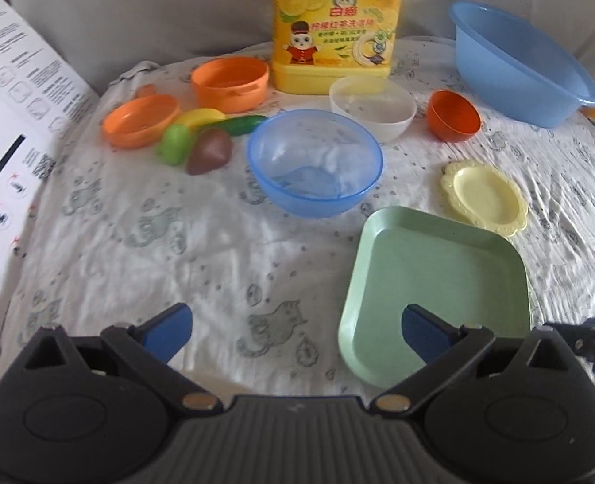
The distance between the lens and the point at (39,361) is 7 centimeters.
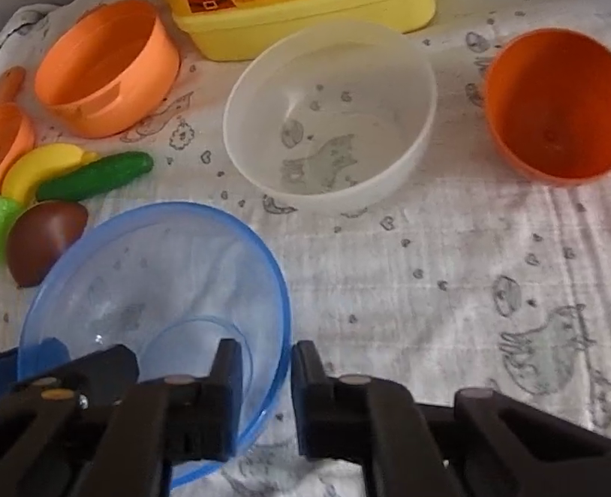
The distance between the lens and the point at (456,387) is 19 centimeters.
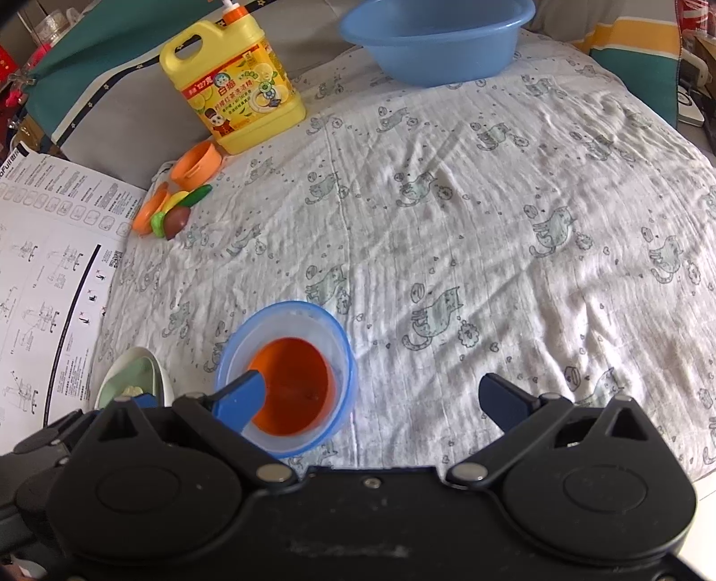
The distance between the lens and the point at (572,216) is 22 centimeters.
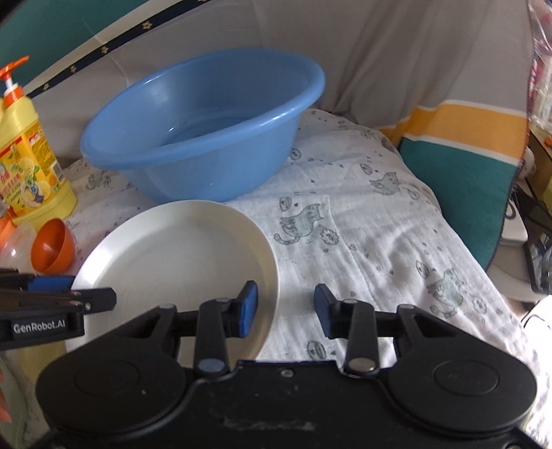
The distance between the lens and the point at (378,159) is 27 centimeters.
